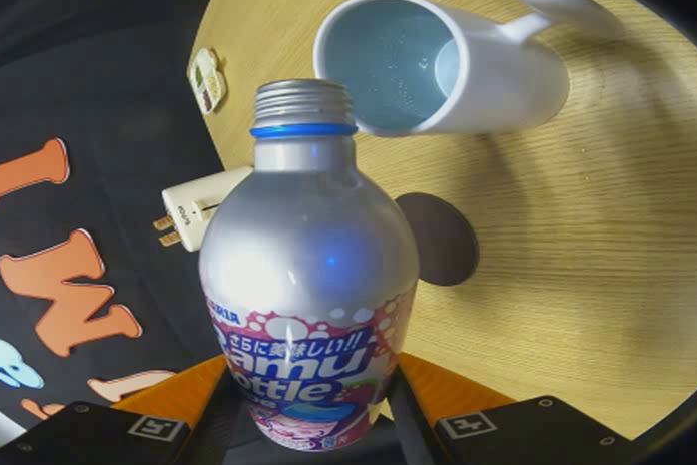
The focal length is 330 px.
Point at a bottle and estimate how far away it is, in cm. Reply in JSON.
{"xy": [309, 256], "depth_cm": 7.9}
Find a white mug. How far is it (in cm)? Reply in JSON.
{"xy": [448, 72], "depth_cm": 14.1}
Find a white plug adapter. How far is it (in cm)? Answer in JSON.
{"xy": [194, 197], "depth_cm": 37.2}
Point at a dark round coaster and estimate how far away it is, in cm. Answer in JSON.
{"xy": [439, 225], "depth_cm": 21.0}
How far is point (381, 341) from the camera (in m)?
0.092
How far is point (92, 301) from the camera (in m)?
0.564
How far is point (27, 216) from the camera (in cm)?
47.9
